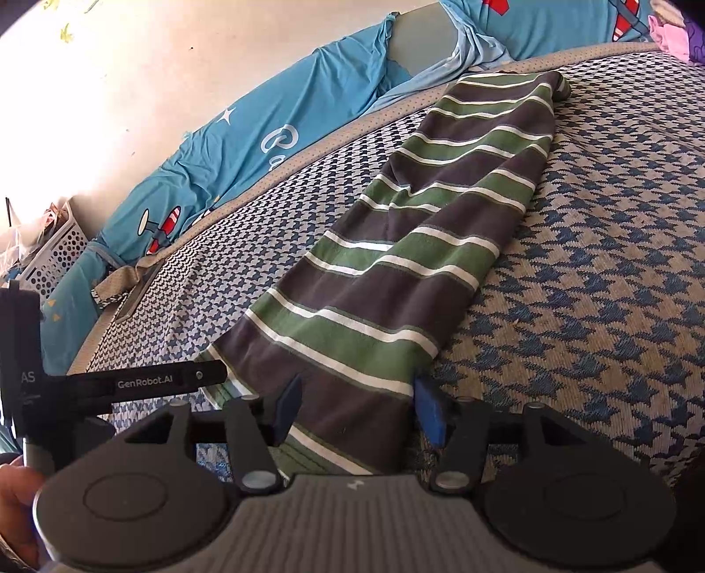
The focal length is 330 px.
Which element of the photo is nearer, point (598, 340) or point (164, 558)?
point (164, 558)

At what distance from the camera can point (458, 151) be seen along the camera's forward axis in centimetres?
28.9

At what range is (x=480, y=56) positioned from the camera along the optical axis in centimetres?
38.6

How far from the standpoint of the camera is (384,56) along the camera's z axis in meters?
0.419

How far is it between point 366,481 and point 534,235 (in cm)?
20.1

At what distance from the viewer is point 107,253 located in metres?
0.672

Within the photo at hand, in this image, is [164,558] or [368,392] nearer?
[164,558]

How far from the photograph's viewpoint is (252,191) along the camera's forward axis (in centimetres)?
55.9

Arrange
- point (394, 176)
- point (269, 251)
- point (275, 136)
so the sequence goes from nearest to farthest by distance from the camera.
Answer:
1. point (394, 176)
2. point (269, 251)
3. point (275, 136)

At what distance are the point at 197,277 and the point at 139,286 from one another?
286 mm

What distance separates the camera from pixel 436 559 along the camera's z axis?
0.037 meters

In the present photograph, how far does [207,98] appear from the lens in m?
0.546

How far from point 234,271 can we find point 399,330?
294mm

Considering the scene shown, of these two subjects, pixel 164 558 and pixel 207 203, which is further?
pixel 207 203

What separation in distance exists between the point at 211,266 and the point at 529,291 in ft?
1.414

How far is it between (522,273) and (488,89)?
0.281m

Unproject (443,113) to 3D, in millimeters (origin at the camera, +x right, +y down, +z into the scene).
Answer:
(100, -215, 312)

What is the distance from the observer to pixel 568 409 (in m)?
0.122

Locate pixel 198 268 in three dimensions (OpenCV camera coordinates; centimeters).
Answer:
(-24.7, -6.0, 47.7)

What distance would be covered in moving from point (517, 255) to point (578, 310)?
0.060m

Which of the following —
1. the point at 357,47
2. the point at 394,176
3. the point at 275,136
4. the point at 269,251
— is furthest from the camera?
the point at 275,136

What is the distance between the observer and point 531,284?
17.4cm

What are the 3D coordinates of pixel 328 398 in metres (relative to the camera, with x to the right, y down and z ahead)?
(-0.015, 0.055, 0.189)
